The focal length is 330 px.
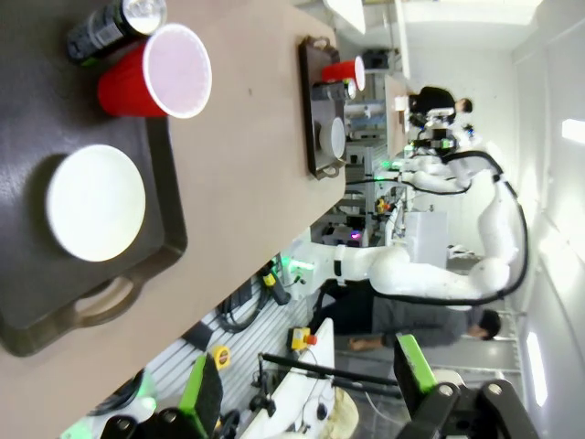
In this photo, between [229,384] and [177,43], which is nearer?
[177,43]

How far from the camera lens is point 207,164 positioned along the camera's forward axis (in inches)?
23.38

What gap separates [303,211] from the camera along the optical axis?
1062mm

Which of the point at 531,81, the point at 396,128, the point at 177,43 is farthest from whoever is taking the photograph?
the point at 531,81

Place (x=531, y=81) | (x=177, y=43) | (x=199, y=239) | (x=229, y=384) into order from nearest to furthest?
(x=177, y=43) < (x=199, y=239) < (x=229, y=384) < (x=531, y=81)

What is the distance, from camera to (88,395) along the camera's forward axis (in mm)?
359

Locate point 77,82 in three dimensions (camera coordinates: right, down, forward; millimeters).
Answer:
(-239, -165, 304)

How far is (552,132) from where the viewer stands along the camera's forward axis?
333.0 centimetres

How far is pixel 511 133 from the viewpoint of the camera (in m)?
4.61

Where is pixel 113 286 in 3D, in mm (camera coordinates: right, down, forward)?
(-233, 81, 405)

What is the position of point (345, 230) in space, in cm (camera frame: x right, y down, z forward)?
(55.8, 3.9, 301.4)

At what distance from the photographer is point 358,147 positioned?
2.92 metres

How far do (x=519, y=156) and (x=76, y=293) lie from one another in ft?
20.26

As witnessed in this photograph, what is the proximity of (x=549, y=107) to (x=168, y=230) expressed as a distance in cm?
505.5

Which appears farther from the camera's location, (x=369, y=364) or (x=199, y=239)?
(x=369, y=364)

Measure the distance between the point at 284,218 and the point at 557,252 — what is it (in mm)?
4151

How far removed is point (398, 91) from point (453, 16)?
98.08 inches

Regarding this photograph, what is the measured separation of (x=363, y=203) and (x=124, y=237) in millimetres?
2837

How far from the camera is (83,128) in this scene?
0.33 meters

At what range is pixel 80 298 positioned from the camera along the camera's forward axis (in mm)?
352

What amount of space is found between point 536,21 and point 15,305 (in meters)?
5.77

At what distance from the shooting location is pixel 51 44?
25.6cm

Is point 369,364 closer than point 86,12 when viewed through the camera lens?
No
